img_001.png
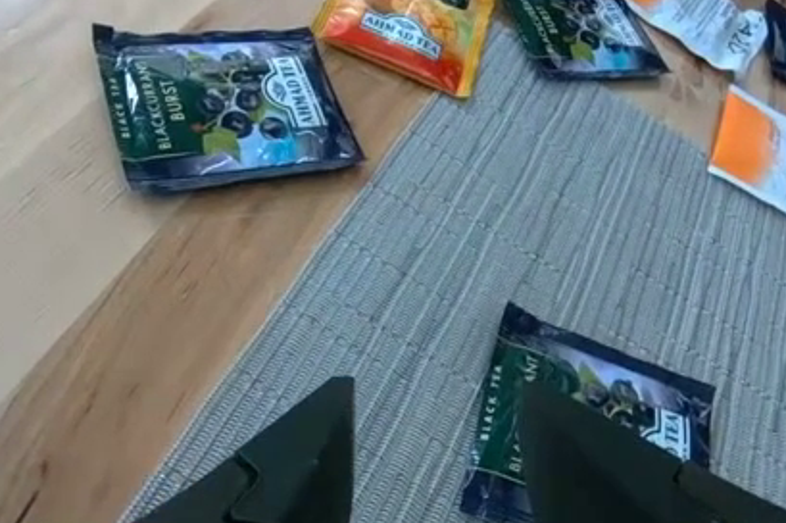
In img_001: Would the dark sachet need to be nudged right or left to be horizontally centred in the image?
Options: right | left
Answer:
right
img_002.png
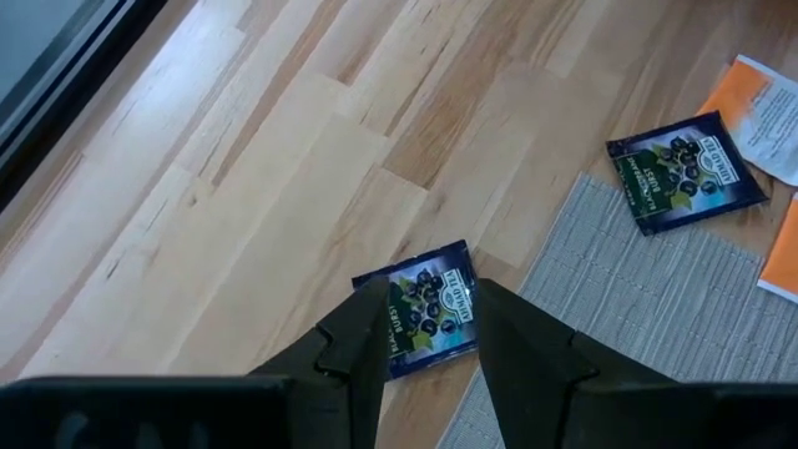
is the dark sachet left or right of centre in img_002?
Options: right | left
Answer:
right
